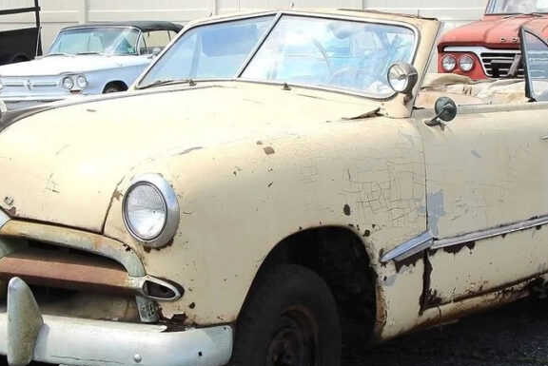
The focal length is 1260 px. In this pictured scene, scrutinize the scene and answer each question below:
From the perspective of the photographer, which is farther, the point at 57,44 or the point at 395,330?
the point at 57,44

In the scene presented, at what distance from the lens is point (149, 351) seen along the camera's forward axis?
13.3 ft

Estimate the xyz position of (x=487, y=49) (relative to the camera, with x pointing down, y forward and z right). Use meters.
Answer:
(-1.34, 12.72, 2.15)

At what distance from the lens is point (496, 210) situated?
5.45 metres

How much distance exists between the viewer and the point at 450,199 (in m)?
5.21

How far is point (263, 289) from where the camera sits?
4385 millimetres

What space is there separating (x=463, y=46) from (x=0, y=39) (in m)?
9.65

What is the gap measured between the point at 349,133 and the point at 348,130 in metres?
0.02

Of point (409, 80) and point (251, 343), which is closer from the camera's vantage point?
point (251, 343)

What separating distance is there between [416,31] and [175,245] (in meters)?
1.96

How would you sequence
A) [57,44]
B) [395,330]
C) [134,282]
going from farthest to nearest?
[57,44]
[395,330]
[134,282]

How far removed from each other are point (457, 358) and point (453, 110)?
1304 mm

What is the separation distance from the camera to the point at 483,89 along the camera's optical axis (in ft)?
22.0

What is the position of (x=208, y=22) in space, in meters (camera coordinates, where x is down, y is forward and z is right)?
(-0.80, 6.30, -0.32)

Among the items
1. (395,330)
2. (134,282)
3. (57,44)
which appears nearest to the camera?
(134,282)

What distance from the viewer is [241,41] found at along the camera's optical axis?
5.97 metres

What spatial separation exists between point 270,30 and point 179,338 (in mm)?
2197

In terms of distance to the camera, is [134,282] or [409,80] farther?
[409,80]

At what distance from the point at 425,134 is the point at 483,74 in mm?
7852

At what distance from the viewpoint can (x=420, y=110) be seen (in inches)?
209

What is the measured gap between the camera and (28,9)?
20193 millimetres

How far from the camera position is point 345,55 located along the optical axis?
18.4 feet

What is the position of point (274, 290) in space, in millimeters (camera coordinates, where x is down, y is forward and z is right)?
(374, 4393, 2)
